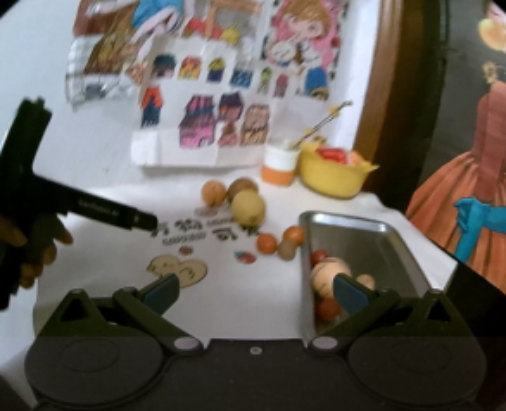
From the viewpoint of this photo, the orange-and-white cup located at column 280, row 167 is 54 cm away.
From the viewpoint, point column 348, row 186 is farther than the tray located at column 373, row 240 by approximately 13 cm.
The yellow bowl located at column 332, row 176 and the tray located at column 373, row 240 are 19 cm apart.
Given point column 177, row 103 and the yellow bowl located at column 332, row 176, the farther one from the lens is the yellow bowl located at column 332, row 176.
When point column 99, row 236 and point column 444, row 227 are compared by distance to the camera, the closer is point column 99, row 236.
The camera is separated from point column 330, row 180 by 53 cm.
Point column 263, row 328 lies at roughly 22 cm from the camera.
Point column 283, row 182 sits 56 cm from the camera.
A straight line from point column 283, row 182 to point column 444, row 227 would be 60 cm long.
